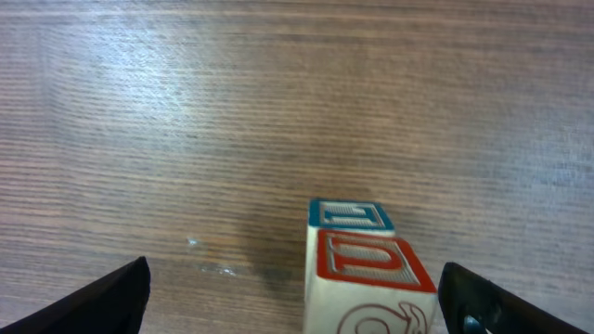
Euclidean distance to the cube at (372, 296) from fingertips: 31 millimetres.
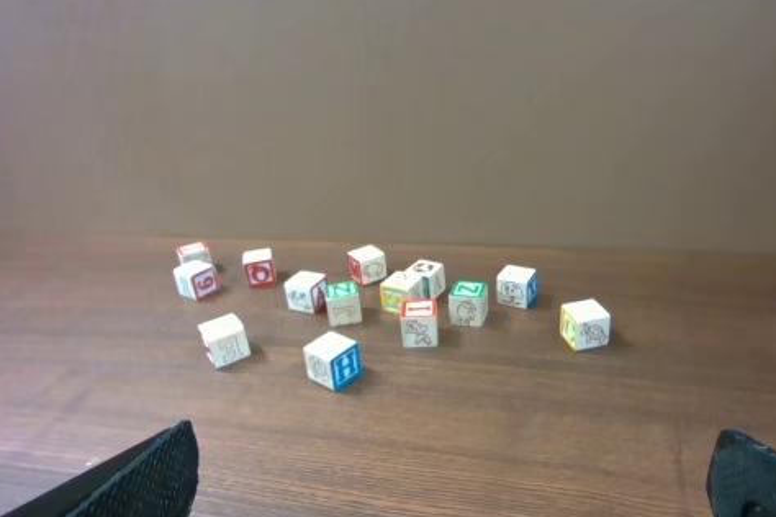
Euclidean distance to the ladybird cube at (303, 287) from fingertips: 437 millimetres.
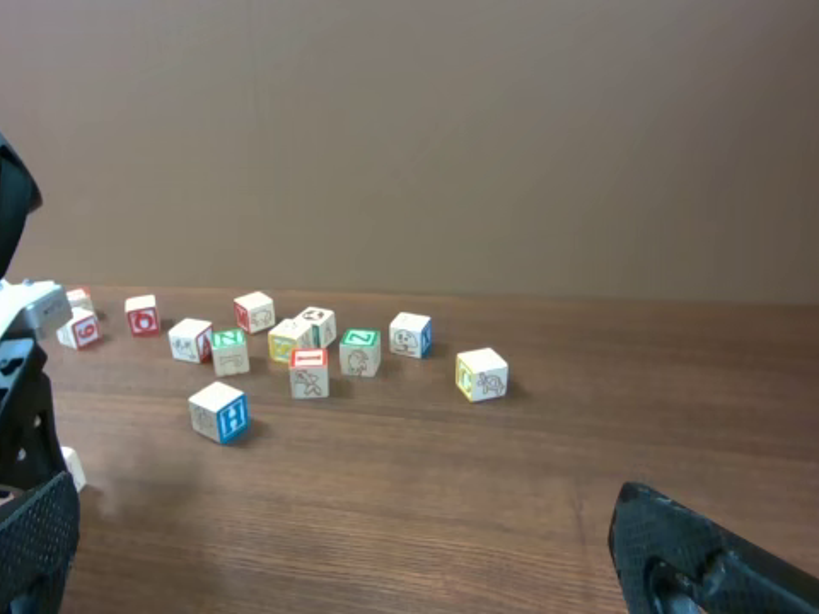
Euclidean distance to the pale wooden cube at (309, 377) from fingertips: 357 millimetres.
